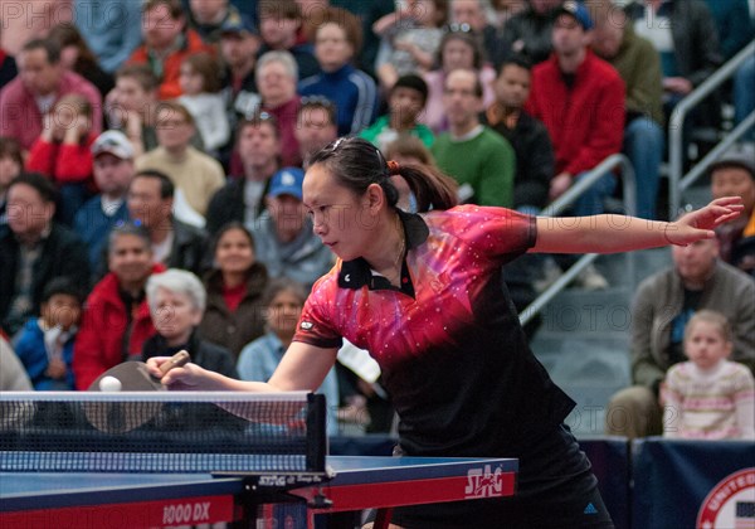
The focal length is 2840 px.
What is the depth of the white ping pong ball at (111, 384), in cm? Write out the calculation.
Edge pixels: (98, 385), (122, 385)
Real size ≈ 6.8 cm
Size in pixels = 122 - 98 = 24 px
Distance from the camera = focal length · real size / size in pixels = 2840 · 6.8 / 24 = 804.7 cm
